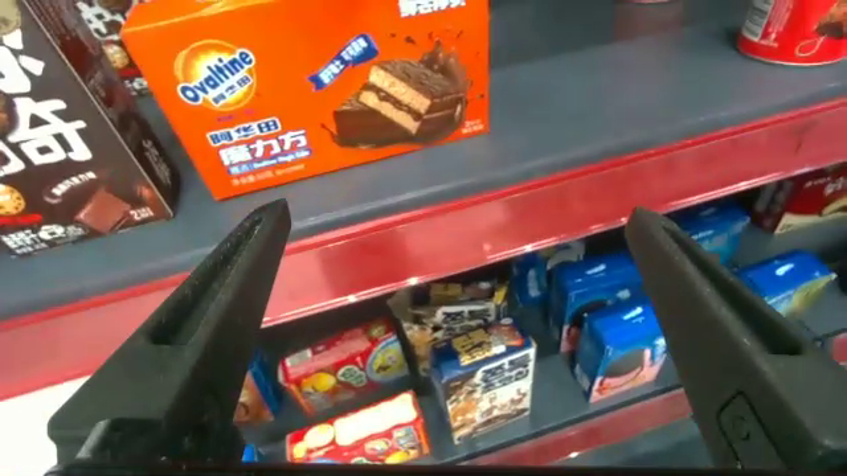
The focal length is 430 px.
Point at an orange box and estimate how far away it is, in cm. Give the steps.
Pixel: (307, 87)
Endpoints: (158, 99), (487, 99)
Apparent size = 487 - 158 = 329 px
Physical size ≈ 17.7 cm
Distance = focal length · physical size / apparent size = 430 · 17.7 / 329 = 23.1 cm
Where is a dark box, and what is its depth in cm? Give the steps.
Pixel: (86, 171)
Endpoints: (88, 29), (88, 237)
Apparent size = 237 - 29 = 208 px
Physical size ≈ 11.1 cm
Distance = focal length · physical size / apparent size = 430 · 11.1 / 208 = 22.9 cm
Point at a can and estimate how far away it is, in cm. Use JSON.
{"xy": [792, 32], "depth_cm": 27.2}
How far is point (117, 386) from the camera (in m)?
0.07
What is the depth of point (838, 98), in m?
0.27
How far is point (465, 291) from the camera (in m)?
0.53
